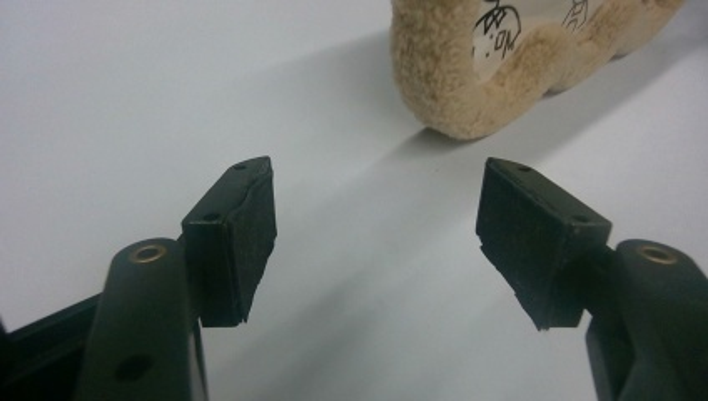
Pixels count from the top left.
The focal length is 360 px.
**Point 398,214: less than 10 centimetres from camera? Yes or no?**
no

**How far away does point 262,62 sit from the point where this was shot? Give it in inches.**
It's 8.2 inches away.

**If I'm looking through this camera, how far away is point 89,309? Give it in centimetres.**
It's 6.8 centimetres away.

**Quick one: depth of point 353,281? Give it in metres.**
Somewhere near 0.142 metres.

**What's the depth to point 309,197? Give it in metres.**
Its depth is about 0.161 metres.

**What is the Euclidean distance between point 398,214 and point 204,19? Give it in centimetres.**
Around 17.4 centimetres, point to point.

